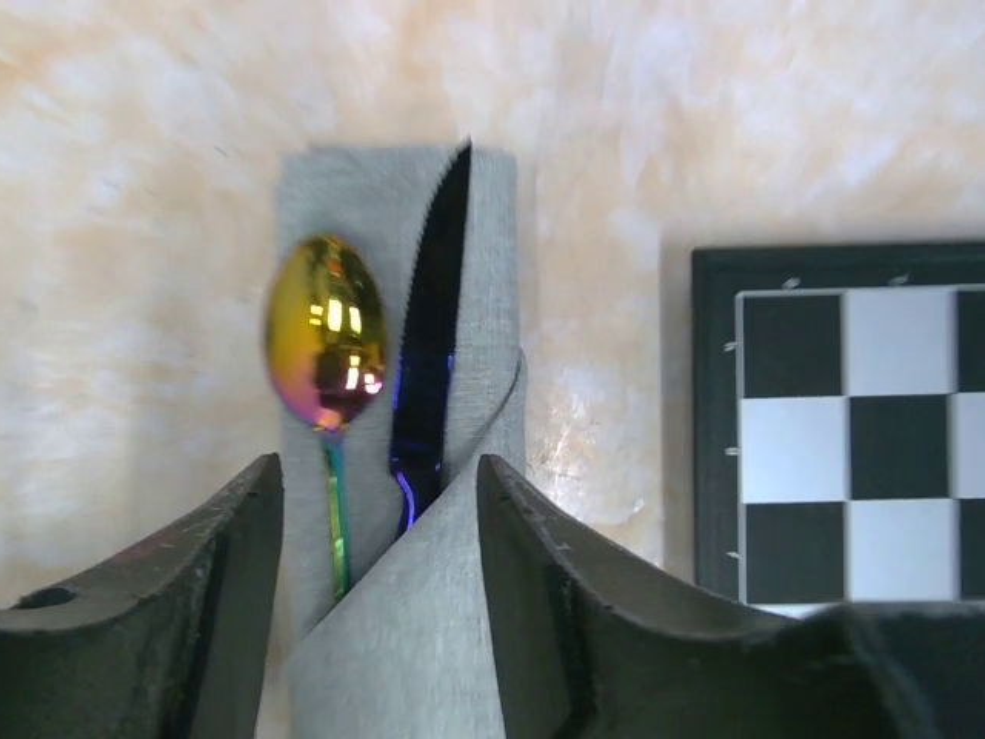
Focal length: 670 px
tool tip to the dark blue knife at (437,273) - 10.1 centimeters
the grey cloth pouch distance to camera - 22.6 centimeters
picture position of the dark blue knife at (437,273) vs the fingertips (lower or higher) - higher
